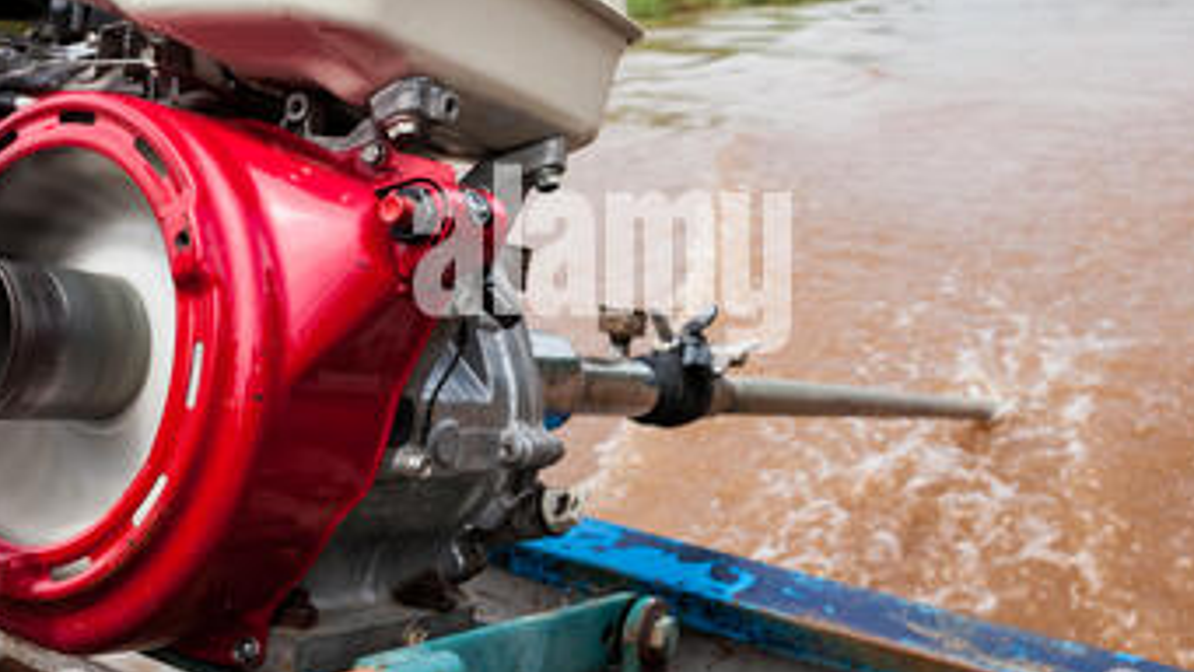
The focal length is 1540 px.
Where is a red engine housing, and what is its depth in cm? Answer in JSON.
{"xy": [236, 376], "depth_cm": 89.3}
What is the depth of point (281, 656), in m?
0.958
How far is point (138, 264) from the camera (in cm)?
97.4
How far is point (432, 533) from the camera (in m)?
1.086
